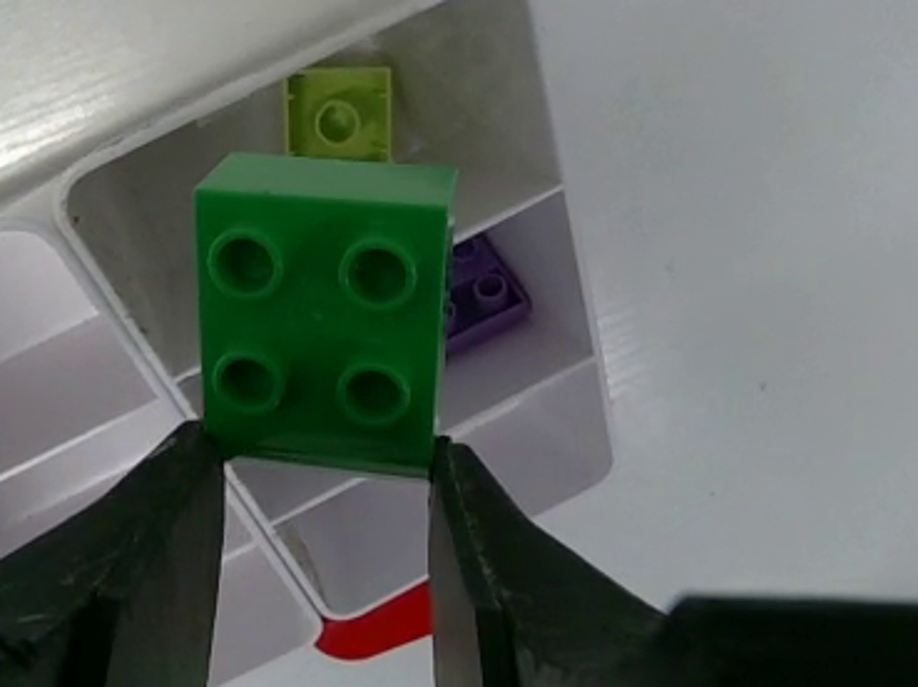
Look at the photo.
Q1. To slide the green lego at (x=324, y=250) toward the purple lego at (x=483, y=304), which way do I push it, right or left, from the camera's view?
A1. Right

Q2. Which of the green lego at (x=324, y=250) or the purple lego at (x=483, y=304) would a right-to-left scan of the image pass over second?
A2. The green lego

